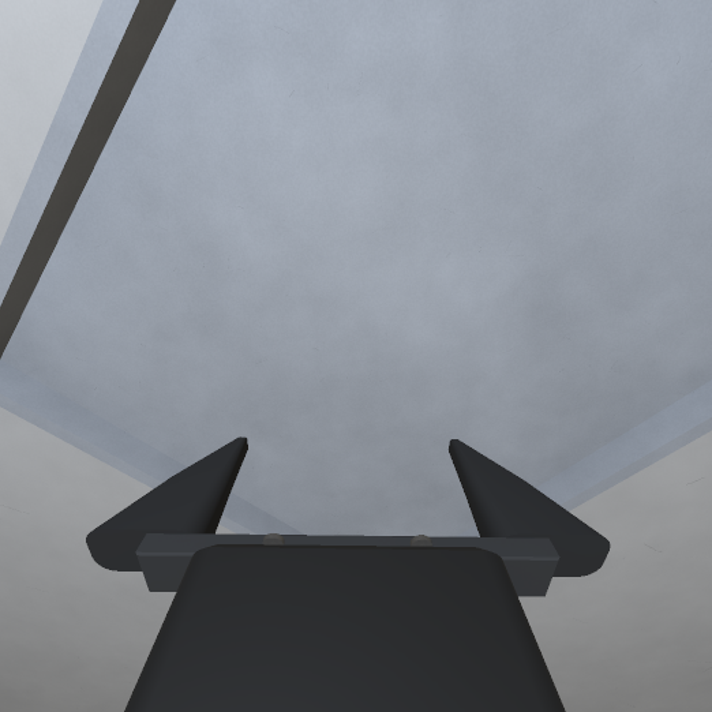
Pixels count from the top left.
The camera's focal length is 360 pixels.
<question>What's the 3D distance the point at (437, 278) to the tray at pixel (377, 239)? Answer in a sentence.</question>
<answer>They're about 3 cm apart.</answer>
<question>What's the distance from my viewpoint to the tray at pixel (377, 239)? Answer in a sentence.</question>
<answer>I'd estimate 14 cm.</answer>
<question>Estimate how far from the lens the point at (254, 150) is. Tell me briefly.</question>
<answer>About 13 cm from the camera.</answer>
<question>How far is the point at (416, 225) away from the point at (449, 333)? Answer in a sentence.</question>
<answer>It comes to 5 cm.</answer>
<question>what is distance between the point at (22, 108) and the point at (254, 150)
Tell me briefly.</question>
<answer>Somewhere around 8 cm.</answer>
<question>Tell me the distance between the camera and the point at (427, 467). Tell me briefly.</question>
<answer>20 cm or so.</answer>
<question>Tell me the distance from the viewpoint to the point at (437, 278). Tell me briefly.</question>
<answer>About 15 cm from the camera.</answer>
